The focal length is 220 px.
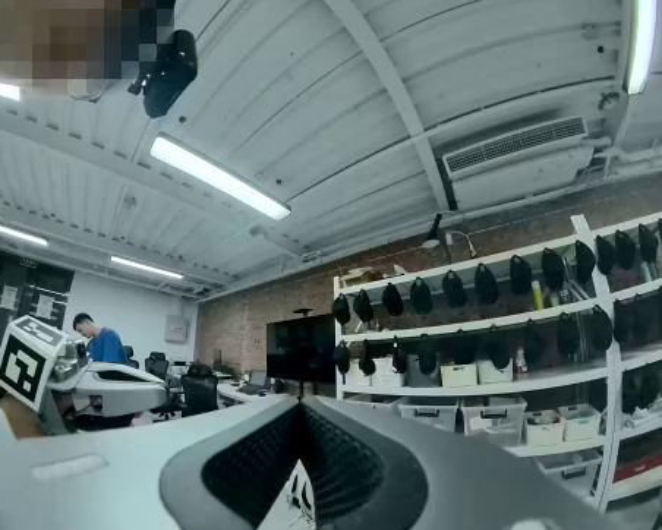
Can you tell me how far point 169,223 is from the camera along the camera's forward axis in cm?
255.9

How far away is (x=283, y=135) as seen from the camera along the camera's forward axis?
1.628 m

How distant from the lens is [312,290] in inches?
122.14

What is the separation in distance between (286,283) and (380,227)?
1660 mm

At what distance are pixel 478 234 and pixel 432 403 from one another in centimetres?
161.9

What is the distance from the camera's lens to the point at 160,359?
12.192 ft

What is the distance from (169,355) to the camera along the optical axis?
13.717ft

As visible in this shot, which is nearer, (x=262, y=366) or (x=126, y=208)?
(x=126, y=208)

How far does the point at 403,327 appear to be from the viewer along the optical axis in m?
2.210

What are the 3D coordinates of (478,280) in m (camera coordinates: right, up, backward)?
(0.971, -0.083, -1.343)

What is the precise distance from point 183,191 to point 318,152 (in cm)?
141.0

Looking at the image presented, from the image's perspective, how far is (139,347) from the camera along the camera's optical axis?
3703 mm

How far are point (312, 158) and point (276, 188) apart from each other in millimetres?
523

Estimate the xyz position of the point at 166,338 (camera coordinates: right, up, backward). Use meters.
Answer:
(-3.917, -1.718, -4.215)

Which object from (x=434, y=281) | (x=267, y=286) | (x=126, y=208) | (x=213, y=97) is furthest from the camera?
(x=267, y=286)

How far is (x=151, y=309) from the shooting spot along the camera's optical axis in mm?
4194

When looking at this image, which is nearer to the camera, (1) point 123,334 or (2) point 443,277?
(2) point 443,277

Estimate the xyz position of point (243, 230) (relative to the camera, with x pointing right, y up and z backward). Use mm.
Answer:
(-1013, 420, -2467)

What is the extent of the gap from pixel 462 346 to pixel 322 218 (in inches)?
82.12

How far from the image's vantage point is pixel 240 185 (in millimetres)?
1549

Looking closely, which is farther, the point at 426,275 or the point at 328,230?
the point at 328,230

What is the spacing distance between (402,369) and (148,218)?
11.151 ft

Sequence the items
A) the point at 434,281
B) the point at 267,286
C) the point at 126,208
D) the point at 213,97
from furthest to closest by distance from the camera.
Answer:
the point at 267,286
the point at 126,208
the point at 434,281
the point at 213,97
